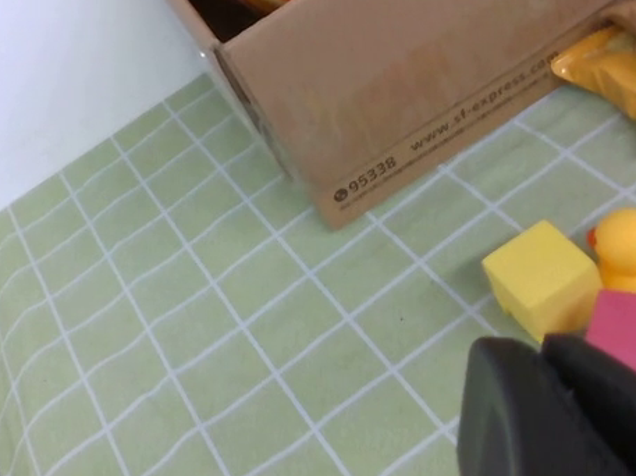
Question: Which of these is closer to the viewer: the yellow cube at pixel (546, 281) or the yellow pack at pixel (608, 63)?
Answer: yellow cube

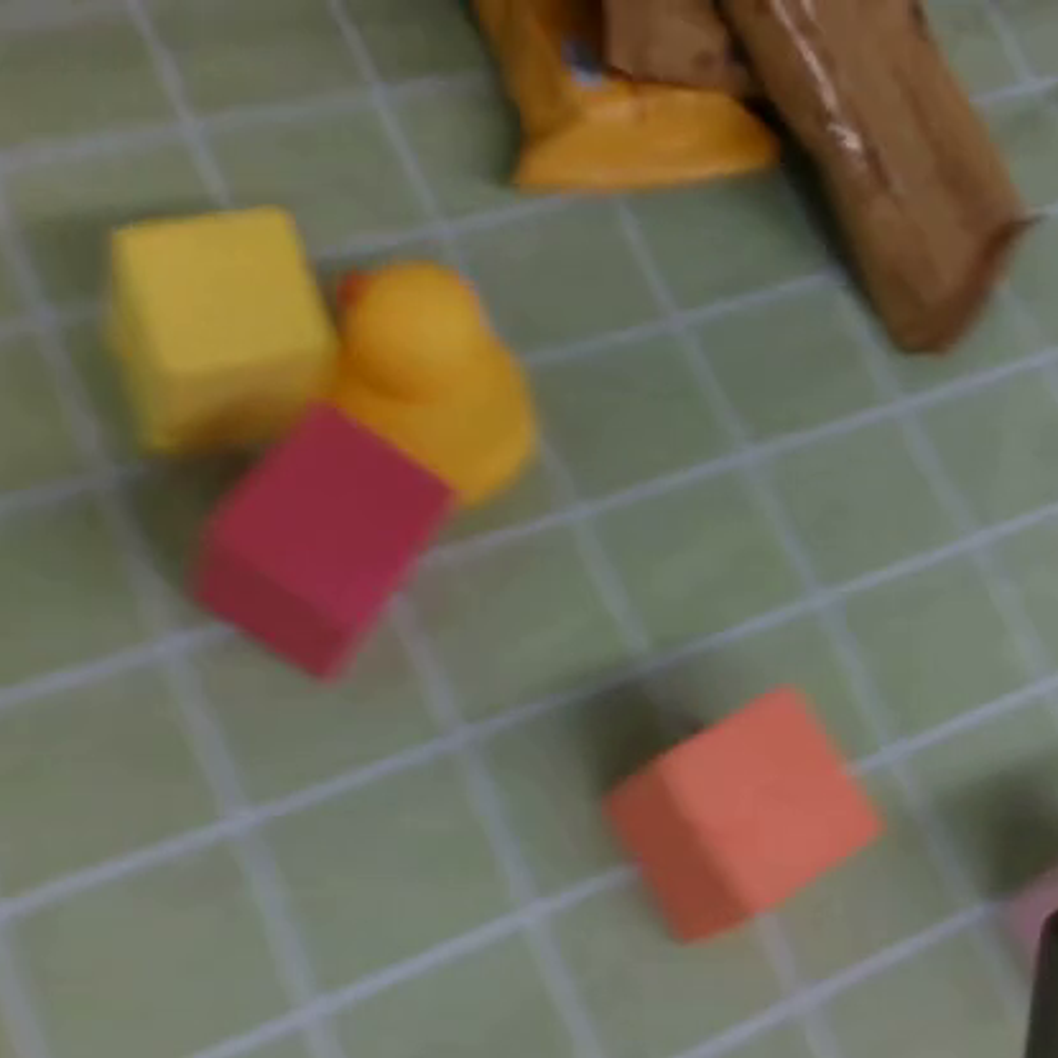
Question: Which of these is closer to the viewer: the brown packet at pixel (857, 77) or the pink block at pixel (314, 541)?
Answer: pink block

